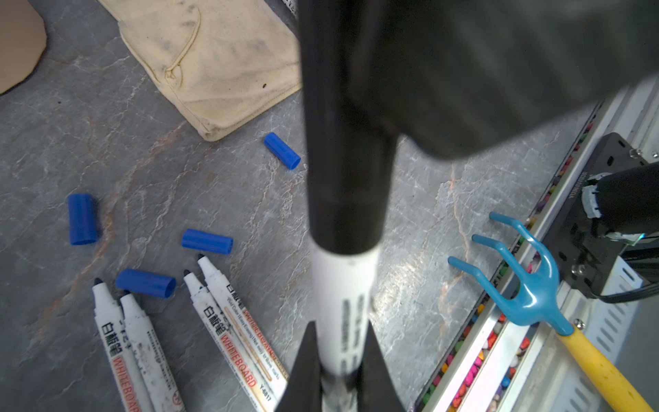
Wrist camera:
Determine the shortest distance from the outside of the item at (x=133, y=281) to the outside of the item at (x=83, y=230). 3.0 centimeters
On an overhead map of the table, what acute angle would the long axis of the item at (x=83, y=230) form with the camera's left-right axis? 73 deg
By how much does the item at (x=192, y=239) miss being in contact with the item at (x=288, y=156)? 7.3 centimeters
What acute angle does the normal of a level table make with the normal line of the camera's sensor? 15 deg
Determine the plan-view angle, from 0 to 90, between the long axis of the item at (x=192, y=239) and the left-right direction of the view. 11 deg
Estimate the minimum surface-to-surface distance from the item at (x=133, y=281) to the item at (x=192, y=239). 2.2 centimeters
